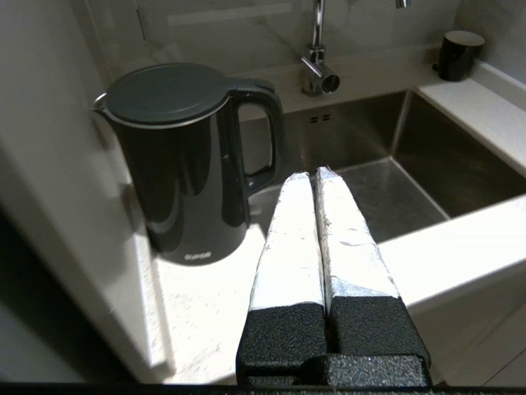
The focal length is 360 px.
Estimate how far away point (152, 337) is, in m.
0.37
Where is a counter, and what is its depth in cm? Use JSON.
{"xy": [504, 219], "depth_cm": 56.9}
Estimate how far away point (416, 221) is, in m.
0.86
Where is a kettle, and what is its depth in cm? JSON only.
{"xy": [182, 165], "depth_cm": 38.0}
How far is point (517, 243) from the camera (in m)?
0.53
